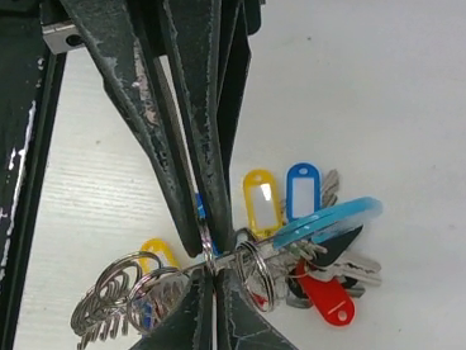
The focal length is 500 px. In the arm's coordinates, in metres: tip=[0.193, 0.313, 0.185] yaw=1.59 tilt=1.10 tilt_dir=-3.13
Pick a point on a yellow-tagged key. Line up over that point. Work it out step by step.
Yellow-tagged key: pixel (261, 192)
Going straight down, the gripper lands at: (211, 306)
Error right in the picture ≈ 0.033 m
Error up in the picture ≈ 0.076 m
Picture right, in the arm's axes = (cos(yaw), sin(yaw)) = (cos(1.59), sin(1.59)) = (-0.019, 1.000)
Picture up, in the arm's axes = (-sin(yaw), cos(yaw)) = (-1.000, -0.019)
Move = error right × picture right + error up × picture up = 0.033 × (-0.019, 1.000) + 0.076 × (-1.000, -0.019) = (-0.077, 0.032) m
Target = tip + move = (0.193, 0.313) + (-0.077, 0.032) = (0.116, 0.345) m
Distance to move = √((-0.077)² + 0.032²) = 0.083 m
Lined up to begin with (within 0.02 m)? 0.083 ≥ 0.02, so no
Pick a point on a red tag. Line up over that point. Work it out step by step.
Red tag: pixel (331, 297)
Going straight down, the gripper lands at: (211, 306)
Error right in the picture ≈ 0.075 m
Error up in the picture ≈ 0.006 m
Picture right, in the arm's axes = (cos(yaw), sin(yaw)) = (cos(1.59), sin(1.59)) = (-0.019, 1.000)
Picture up, in the arm's axes = (-sin(yaw), cos(yaw)) = (-1.000, -0.019)
Move = error right × picture right + error up × picture up = 0.075 × (-0.019, 1.000) + 0.006 × (-1.000, -0.019) = (-0.007, 0.075) m
Target = tip + move = (0.193, 0.313) + (-0.007, 0.075) = (0.186, 0.388) m
Distance to move = √((-0.007)² + 0.075²) = 0.075 m
Lined up to begin with (within 0.02 m)? 0.075 ≥ 0.02, so no
